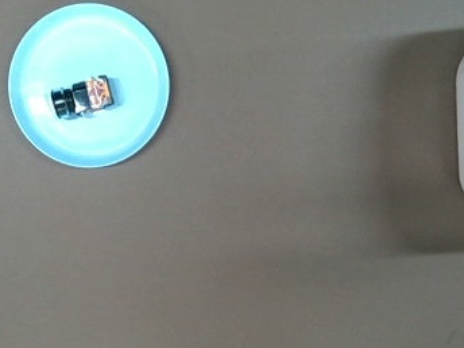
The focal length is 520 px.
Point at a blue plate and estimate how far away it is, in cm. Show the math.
Pixel: (81, 42)
Edges: (89, 4), (89, 166)
Size in the image = 166 − 4 = 162 px
Real size ≈ 18.4 cm
Depth = focal length × real size ÷ size in the image = 520 × 18.4 ÷ 162 = 59.1 cm
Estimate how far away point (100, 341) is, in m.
0.645
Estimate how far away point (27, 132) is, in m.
0.600
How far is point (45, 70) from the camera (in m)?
0.607
